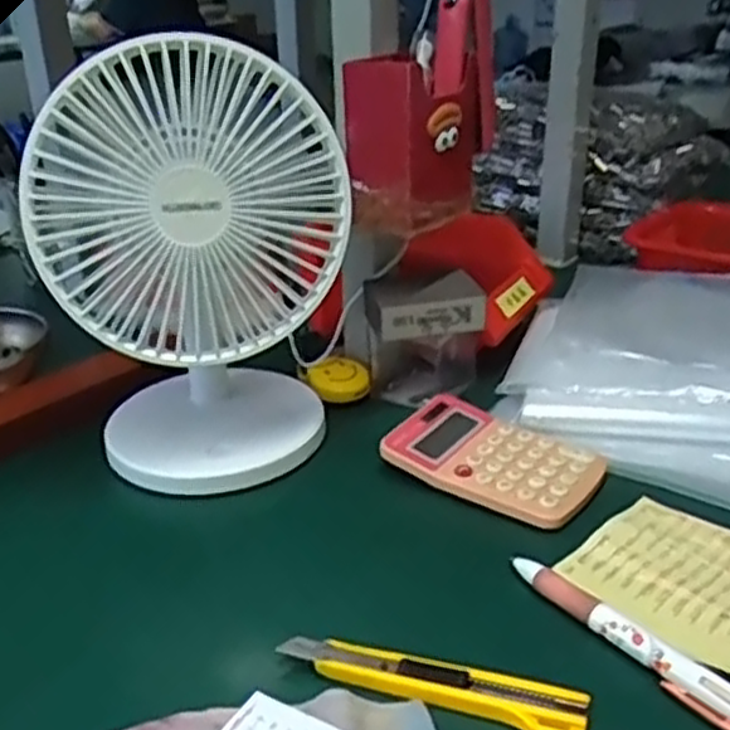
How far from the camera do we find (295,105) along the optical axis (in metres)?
0.470

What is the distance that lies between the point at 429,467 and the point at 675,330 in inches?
7.47

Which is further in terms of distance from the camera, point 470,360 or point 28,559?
point 470,360

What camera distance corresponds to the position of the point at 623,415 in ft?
1.749

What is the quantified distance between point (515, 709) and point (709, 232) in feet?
1.922

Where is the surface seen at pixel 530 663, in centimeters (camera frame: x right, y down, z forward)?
(8.9, 16.0, 47.0)

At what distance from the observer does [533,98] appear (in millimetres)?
853

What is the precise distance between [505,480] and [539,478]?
0.019m

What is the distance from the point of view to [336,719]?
34.7cm

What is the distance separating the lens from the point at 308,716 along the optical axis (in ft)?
1.142

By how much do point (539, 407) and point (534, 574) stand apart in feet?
0.491

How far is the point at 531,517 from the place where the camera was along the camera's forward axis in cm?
46.5

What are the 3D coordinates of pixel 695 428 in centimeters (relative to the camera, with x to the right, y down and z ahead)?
(19.6, 3.8, 52.5)

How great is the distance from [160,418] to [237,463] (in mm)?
74

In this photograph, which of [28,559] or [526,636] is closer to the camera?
[526,636]

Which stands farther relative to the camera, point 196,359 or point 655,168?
point 655,168

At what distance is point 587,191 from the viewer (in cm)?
84.0

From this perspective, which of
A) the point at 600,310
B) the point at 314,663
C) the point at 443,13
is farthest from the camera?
the point at 600,310

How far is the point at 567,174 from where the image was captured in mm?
821

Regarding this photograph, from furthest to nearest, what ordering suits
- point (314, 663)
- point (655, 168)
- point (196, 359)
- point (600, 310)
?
point (655, 168), point (600, 310), point (196, 359), point (314, 663)

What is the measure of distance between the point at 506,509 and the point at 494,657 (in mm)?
85

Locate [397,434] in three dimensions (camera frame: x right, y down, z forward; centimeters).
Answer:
(1.9, 4.1, 51.9)

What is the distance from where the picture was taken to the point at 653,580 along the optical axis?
0.424 metres
